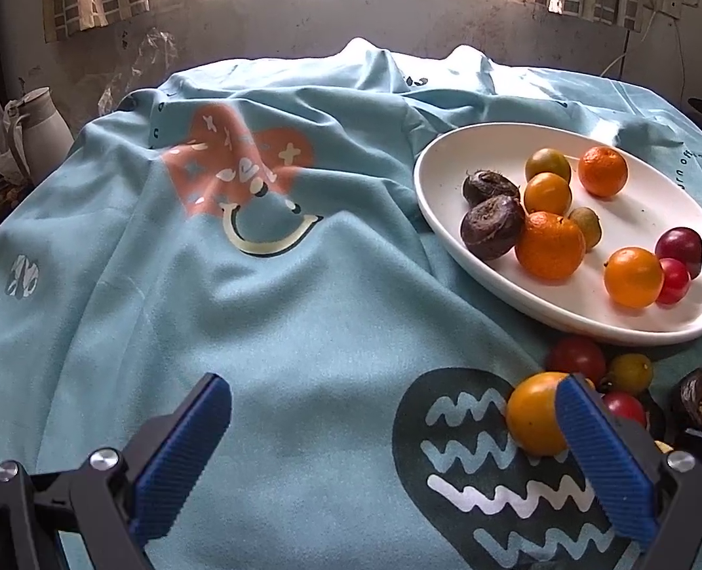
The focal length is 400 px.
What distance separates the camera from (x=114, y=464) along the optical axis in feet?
0.23

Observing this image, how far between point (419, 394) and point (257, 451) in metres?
0.08

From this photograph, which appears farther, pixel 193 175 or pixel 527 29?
pixel 527 29

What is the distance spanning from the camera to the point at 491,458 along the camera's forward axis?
0.16 metres

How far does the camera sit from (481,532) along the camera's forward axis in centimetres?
13.8

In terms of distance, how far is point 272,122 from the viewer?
0.31 m

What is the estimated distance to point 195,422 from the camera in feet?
0.31

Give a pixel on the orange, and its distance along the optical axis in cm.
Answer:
(536,413), 14.7 cm

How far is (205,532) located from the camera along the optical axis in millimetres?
138

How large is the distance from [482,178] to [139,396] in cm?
25.2

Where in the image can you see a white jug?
(41, 134)

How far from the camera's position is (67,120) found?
39.69 inches

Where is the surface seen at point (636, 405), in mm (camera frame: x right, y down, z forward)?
(132, 60, 149)

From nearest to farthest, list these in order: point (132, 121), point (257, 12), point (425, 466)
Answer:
point (425, 466)
point (132, 121)
point (257, 12)

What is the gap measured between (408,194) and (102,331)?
0.719 feet

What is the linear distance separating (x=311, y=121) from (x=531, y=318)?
0.771 ft

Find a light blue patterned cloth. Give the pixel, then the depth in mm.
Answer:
(274, 318), 220 mm

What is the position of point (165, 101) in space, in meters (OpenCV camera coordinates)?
(-0.184, -0.173, 0.331)

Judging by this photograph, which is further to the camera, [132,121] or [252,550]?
[132,121]

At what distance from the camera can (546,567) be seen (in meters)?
0.12
